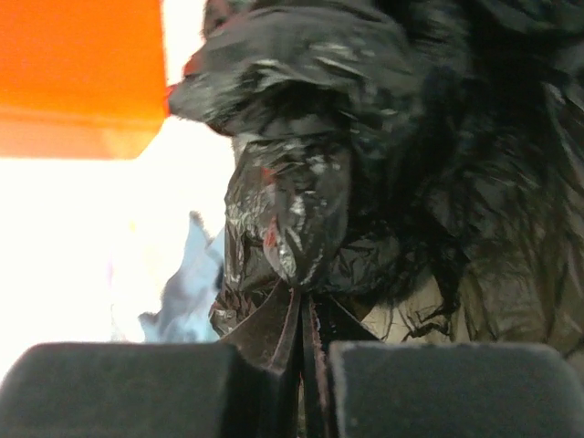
Q1. Let me know the depth of the bag seen at <305, 242>. In cm, please. A rough figure will do. Leave out the unit.
A1. 11

Q2. The surface at <172, 121>: less than 90 cm from camera?
A2. yes

Q3. Is the surface at <468, 177> in excess of 7.4 cm from the lens?
A3. yes

Q4. distance from camera to the surface at <334, 49>? In cm, please. A rough figure will do. Leave out the unit.
A4. 12

Q5. Report the depth value at the surface at <199, 318>. In cm, please. A rough figure will do. Leave out the unit.
A5. 40

Q6. Which one is closer up, the surface at <438, 227> or the surface at <339, 111>?
A6. surface at <339, 111>

Q7. What distance is the surface at <203, 260> from the camera at? In cm, please. A rough figure will do. Leave out the unit.
A7. 43

